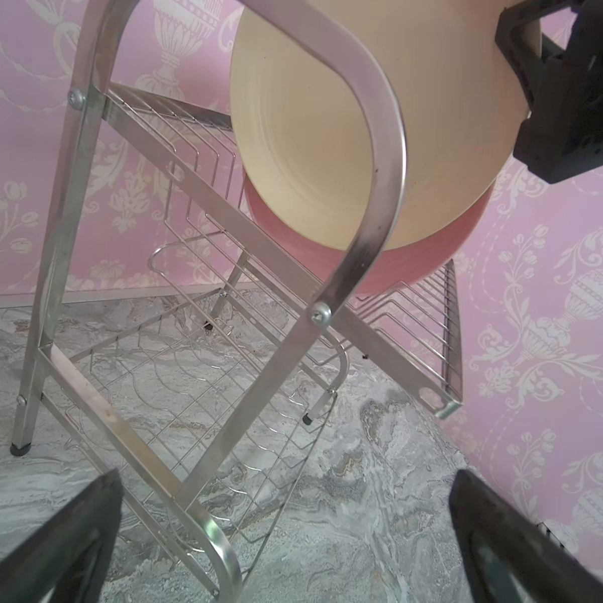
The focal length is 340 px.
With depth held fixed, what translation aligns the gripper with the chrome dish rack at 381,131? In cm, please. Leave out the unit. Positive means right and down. 3.4, -8.3
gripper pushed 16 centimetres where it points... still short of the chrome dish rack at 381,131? No.
